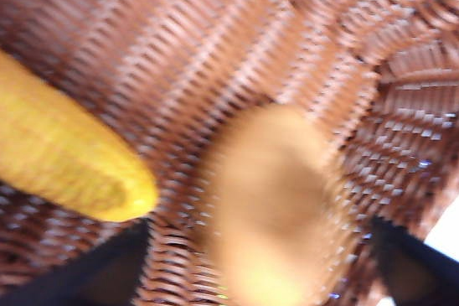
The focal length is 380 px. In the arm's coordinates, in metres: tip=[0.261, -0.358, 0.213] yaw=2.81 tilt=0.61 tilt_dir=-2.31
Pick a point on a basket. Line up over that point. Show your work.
Basket: pixel (404, 76)
Spot straight below the gripper: (229, 229)
Offset right in the picture: about 0.105 m
Offset up in the picture: about 0.090 m
Picture right, in the arm's axes = (cos(yaw), sin(yaw)) = (cos(2.81), sin(2.81)) = (-0.946, 0.326)
Picture up, in the arm's axes = (-sin(yaw), cos(yaw)) = (-0.326, -0.946)
Move = offset right * picture right + offset up * picture up = 0.105 * (-0.946, 0.326) + 0.090 * (-0.326, -0.946) = (-0.129, -0.051) m
Goal = tip + move = (0.261, -0.358) + (-0.129, -0.051) = (0.132, -0.409) m
Length of the move = sqrt((-0.129)^2 + (-0.051)^2) = 0.139 m
Lined up already (within 0.02 m)? 0.139 >= 0.02, so no
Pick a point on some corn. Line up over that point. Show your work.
Corn: pixel (62, 142)
Spot straight below the gripper: (229, 229)
Offset right in the picture: about -0.075 m
Offset up in the picture: about 0.037 m
Picture right, in the arm's axes = (cos(yaw), sin(yaw)) = (cos(2.81), sin(2.81)) = (-0.946, 0.326)
Picture up, in the arm's axes = (-sin(yaw), cos(yaw)) = (-0.326, -0.946)
Move = offset right * picture right + offset up * picture up = -0.075 * (-0.946, 0.326) + 0.037 * (-0.326, -0.946) = (0.059, -0.059) m
Goal = tip + move = (0.261, -0.358) + (0.059, -0.059) = (0.320, -0.417) m
Length of the move = sqrt(0.059^2 + (-0.059)^2) = 0.083 m
Lined up already (within 0.02 m)? 0.083 >= 0.02, so no
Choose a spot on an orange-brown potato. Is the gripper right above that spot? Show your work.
Orange-brown potato: pixel (275, 210)
Spot straight below the gripper: (229, 229)
Offset right in the picture: about 0.024 m
Offset up in the picture: about 0.009 m
Picture right, in the arm's axes = (cos(yaw), sin(yaw)) = (cos(2.81), sin(2.81)) = (-0.946, 0.326)
Picture up, in the arm's axes = (-sin(yaw), cos(yaw)) = (-0.326, -0.946)
Move = offset right * picture right + offset up * picture up = 0.024 * (-0.946, 0.326) + 0.009 * (-0.326, -0.946) = (-0.026, -0.001) m
Goal = tip + move = (0.261, -0.358) + (-0.026, -0.001) = (0.235, -0.359) m
Length of the move = sqrt((-0.026)^2 + (-0.001)^2) = 0.026 m
Lined up (within 0.02 m)? 0.026 >= 0.02, so no
